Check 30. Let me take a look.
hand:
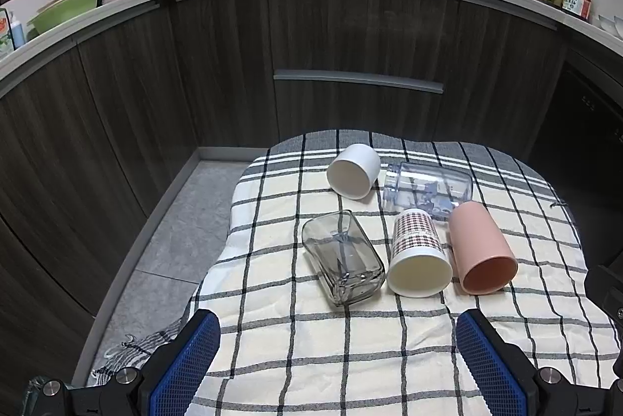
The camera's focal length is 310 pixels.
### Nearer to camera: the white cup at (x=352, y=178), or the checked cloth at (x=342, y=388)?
the checked cloth

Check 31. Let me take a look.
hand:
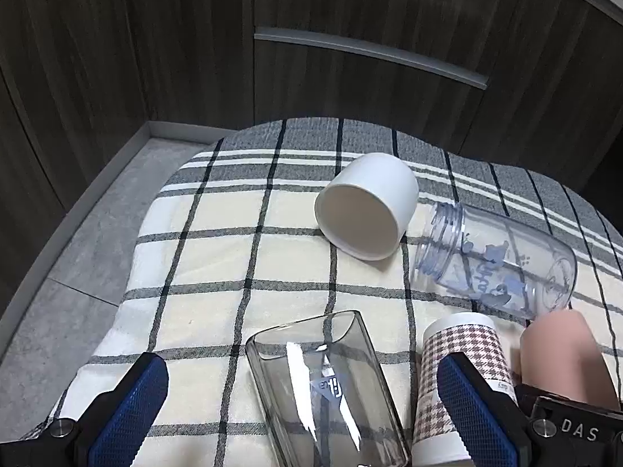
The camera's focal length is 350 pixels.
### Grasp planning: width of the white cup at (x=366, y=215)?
about 0.08m

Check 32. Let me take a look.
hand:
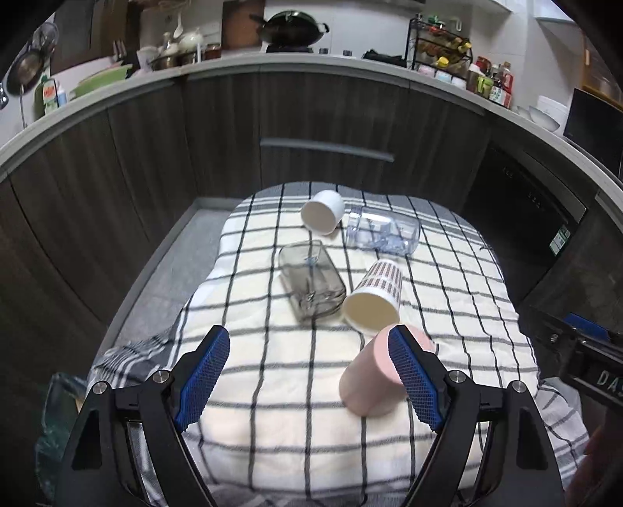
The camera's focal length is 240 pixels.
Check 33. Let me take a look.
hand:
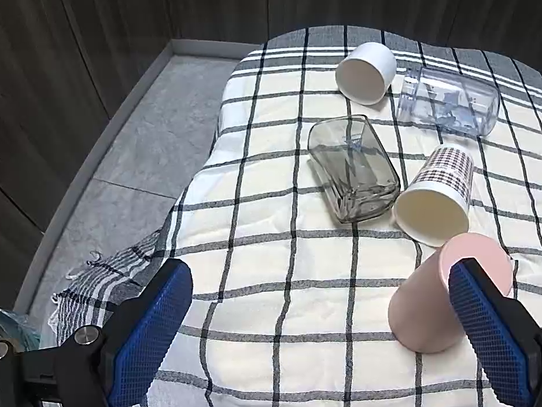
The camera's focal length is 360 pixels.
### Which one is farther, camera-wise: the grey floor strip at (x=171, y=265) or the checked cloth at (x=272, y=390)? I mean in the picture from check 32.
the grey floor strip

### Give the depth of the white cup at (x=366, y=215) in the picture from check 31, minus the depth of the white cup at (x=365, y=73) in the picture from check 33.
-0.18m

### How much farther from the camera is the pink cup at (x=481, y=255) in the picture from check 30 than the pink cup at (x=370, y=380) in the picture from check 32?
0.13m

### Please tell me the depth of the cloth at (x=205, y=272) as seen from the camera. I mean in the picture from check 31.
about 0.25m

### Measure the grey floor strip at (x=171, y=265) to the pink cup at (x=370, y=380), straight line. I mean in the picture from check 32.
about 1.07m

